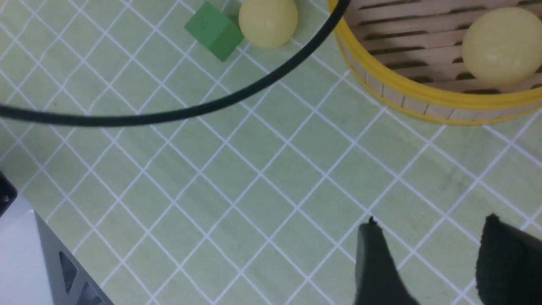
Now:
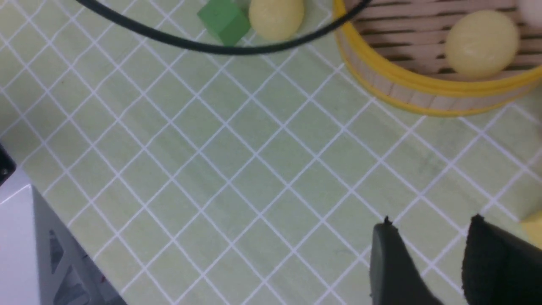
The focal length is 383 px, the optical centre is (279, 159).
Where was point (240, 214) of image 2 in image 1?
[247, 239]
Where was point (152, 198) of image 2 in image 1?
[155, 223]
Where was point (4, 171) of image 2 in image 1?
[5, 198]
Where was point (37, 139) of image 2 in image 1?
[35, 164]
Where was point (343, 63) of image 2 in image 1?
[348, 70]
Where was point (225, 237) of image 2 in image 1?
[233, 264]
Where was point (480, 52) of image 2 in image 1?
[506, 57]
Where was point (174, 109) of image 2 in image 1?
[171, 127]
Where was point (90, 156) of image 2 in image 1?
[89, 181]
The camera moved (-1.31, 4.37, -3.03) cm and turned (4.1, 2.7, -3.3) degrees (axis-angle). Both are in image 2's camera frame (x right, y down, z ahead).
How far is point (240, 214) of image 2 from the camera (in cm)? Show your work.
Same point in image 1: (247, 239)
Lens distortion: small
Without the rotation = (247, 239) rotated by (-4.1, -2.7, 3.3) degrees = (223, 266)
Shift in y = 266 - 214 = 52 px
Pixels from centre = 266 - 159 = 107 px
Depth = (focal length × move down - pixels from centre × move ahead) / shift = (383 × 4.37 - 107 × (-3.03)) / 52 = (1673.71 - (-324.21)) / 52 = 1997.92 / 52 = 38.4 cm
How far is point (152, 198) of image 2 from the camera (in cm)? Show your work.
Same point in image 1: (155, 223)
Lens distortion: small
Without the rotation = (155, 223) rotated by (-4.1, -2.7, 3.3) degrees = (128, 245)
Shift in y = 245 - 198 = 47 px
Pixels from centre = 245 - 159 = 86 px
Depth = (focal length × move down - pixels from centre × move ahead) / shift = (383 × 4.37 - 86 × (-3.03)) / 47 = (1673.71 - (-260.58)) / 47 = 1934.29 / 47 = 41.2 cm
